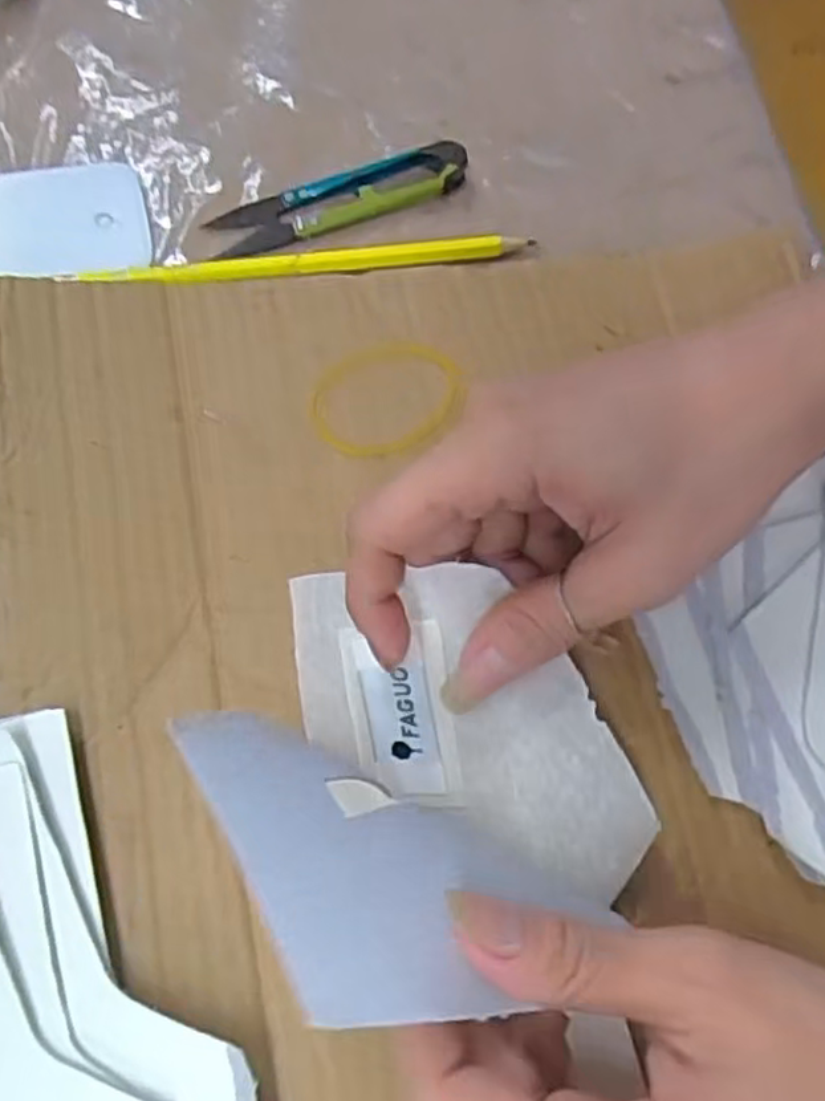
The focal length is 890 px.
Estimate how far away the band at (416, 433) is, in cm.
29.5
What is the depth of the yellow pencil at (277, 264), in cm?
31.0
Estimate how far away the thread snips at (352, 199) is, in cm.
31.8
